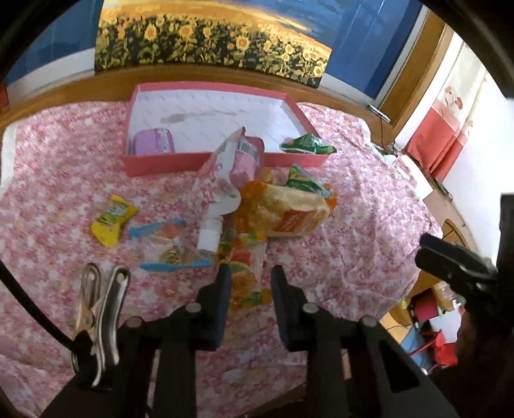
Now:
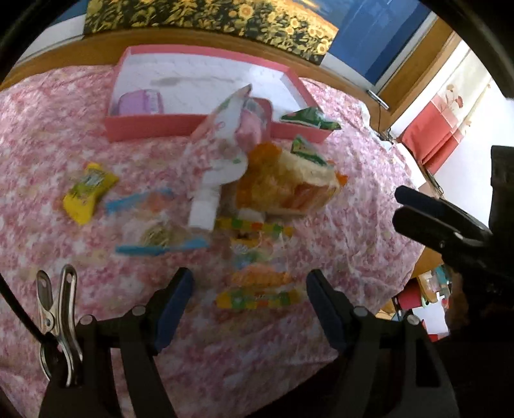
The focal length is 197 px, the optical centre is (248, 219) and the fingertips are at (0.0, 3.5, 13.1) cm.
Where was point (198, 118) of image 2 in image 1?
[204, 156]
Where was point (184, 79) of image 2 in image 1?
[189, 115]
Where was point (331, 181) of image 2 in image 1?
[319, 205]
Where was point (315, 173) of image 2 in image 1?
[303, 200]
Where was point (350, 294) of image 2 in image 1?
[344, 306]
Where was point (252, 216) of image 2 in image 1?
[250, 240]
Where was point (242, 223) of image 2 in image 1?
[242, 246]
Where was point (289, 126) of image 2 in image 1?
[286, 155]
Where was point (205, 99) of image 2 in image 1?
[209, 134]
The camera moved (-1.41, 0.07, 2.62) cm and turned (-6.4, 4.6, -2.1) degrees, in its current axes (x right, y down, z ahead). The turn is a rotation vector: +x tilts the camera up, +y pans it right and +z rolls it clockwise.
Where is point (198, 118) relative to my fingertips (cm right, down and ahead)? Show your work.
Same point in image 1: (204, 156)
Lens distortion: too large to triangulate
Depth by eye ≈ 15.8 cm
Right of the camera ≈ -4.5 cm
Down from the camera ≈ -9.1 cm
From the fingertips = (right, down, depth) − fingertips = (-4.5, -9.1, 15.8) − (0.0, 3.5, 13.1) = (-4.5, -12.6, 2.7) cm
Between the fingers? no
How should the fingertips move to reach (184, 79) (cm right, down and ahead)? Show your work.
Same point in image 1: (189, 115)
Lens distortion: too large to triangulate
Depth by eye ≈ 20.6 cm
Right of the camera ≈ -8.7 cm
Down from the camera ≈ -18.9 cm
From the fingertips = (right, down, depth) − fingertips = (-8.7, -18.9, 20.6) − (0.0, 3.5, 13.1) = (-8.7, -22.4, 7.5) cm
Between the fingers? no
